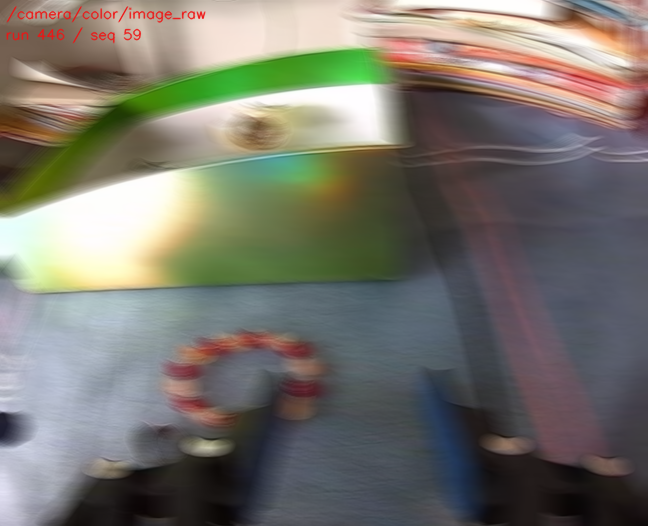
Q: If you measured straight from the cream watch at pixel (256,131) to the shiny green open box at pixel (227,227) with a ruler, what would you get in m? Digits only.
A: 0.147
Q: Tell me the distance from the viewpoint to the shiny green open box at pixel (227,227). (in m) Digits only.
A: 0.153
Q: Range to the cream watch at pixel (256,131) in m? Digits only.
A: 0.268
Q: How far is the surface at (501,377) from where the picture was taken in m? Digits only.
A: 0.128
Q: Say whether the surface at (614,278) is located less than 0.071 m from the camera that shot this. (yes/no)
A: no
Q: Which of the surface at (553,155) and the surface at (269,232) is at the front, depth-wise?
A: surface at (269,232)
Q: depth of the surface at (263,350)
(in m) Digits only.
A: 0.156
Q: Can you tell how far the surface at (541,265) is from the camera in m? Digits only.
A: 0.165
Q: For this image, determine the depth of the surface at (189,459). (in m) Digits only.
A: 0.070
